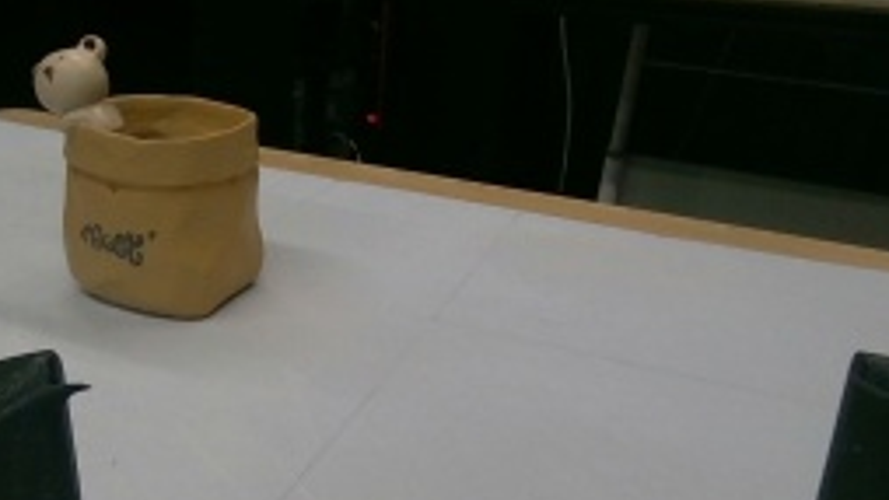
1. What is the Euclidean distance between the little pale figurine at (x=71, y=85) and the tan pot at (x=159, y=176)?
roughly 4.8 cm
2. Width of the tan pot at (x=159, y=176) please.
I'd estimate 7.6 cm.
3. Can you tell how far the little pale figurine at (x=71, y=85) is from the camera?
I'd estimate 28.9 cm.
